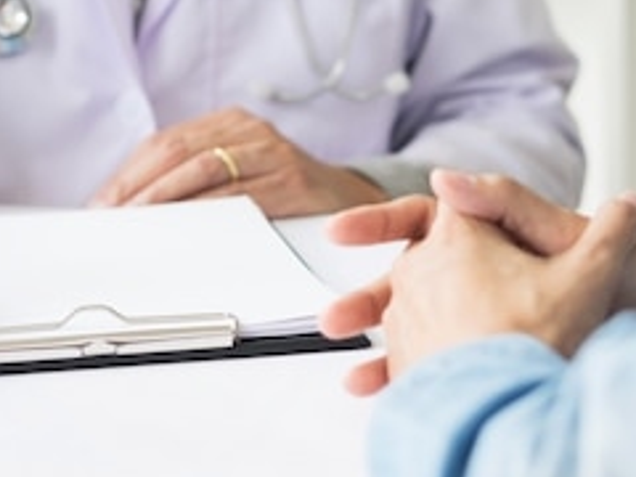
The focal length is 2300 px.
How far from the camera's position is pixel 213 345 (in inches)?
45.1

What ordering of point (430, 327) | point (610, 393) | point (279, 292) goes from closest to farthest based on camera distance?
1. point (610, 393)
2. point (430, 327)
3. point (279, 292)

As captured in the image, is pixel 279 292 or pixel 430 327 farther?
pixel 279 292

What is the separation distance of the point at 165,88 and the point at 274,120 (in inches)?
3.6

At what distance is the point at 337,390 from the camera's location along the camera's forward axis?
1.08m

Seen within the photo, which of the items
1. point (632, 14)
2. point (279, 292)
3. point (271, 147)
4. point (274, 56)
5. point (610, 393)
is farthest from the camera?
point (632, 14)

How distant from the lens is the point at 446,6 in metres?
1.90

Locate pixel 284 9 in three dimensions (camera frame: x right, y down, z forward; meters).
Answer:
(-0.03, -0.18, 1.85)

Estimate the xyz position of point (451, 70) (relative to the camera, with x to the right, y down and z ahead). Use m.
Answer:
(0.11, -0.14, 1.90)

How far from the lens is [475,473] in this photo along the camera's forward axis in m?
0.66

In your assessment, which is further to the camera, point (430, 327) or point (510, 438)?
point (430, 327)

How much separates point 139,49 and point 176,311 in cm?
66

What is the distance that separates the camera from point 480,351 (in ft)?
2.42

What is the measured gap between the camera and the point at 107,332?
3.73 feet

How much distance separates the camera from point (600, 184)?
2.88 m

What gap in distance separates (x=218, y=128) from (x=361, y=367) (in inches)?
24.7

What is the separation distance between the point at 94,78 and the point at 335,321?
31.3 inches

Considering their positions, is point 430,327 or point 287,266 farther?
point 287,266

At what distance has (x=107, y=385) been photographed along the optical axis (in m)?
1.10

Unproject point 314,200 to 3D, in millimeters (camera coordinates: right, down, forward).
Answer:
(-3, -26, 1545)

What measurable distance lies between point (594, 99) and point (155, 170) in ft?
5.44

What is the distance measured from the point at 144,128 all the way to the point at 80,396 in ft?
2.30

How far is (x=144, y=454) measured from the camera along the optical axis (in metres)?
0.99
